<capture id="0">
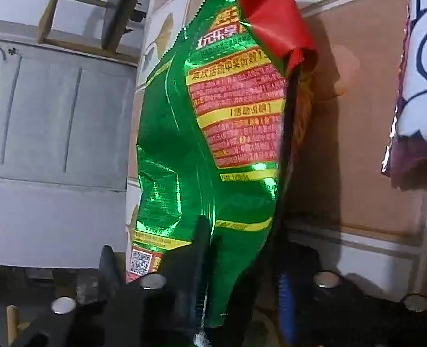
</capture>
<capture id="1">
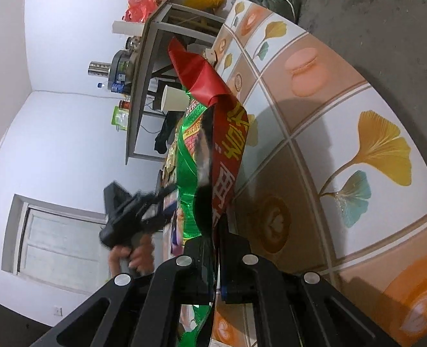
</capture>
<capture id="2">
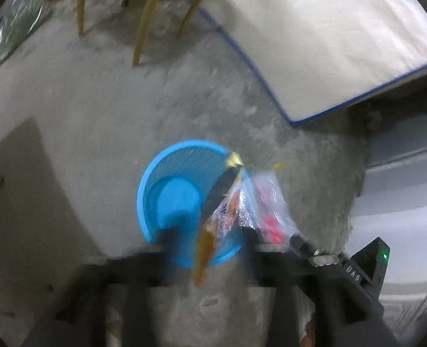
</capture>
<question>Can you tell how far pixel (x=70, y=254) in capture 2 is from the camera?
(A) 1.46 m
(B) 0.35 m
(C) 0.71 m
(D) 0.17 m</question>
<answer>(B) 0.35 m</answer>
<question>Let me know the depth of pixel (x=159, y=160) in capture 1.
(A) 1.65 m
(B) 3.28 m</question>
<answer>(A) 1.65 m</answer>
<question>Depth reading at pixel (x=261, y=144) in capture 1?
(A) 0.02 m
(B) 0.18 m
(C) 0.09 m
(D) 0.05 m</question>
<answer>(B) 0.18 m</answer>
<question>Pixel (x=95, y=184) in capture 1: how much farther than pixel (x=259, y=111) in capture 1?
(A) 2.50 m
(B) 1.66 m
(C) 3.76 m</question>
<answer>(B) 1.66 m</answer>
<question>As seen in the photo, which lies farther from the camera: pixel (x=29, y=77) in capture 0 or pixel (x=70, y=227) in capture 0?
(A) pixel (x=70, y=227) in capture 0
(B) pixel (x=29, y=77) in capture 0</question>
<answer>(A) pixel (x=70, y=227) in capture 0</answer>
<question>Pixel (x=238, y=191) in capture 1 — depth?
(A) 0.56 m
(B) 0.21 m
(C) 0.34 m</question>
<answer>(B) 0.21 m</answer>
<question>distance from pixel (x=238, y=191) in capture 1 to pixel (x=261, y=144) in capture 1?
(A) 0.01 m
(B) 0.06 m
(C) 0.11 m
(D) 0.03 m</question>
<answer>(B) 0.06 m</answer>
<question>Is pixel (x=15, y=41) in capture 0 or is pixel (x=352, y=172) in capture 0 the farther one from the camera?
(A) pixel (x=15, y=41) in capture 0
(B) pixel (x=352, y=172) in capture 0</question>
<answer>(A) pixel (x=15, y=41) in capture 0</answer>
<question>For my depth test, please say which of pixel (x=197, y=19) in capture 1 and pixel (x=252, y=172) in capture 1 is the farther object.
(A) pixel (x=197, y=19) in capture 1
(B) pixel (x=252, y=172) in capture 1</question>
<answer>(A) pixel (x=197, y=19) in capture 1</answer>
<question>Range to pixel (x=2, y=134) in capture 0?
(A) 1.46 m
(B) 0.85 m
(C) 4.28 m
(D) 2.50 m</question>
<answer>(A) 1.46 m</answer>
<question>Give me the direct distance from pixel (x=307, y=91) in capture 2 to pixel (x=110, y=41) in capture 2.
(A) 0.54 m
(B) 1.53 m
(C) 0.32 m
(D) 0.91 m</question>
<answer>(D) 0.91 m</answer>
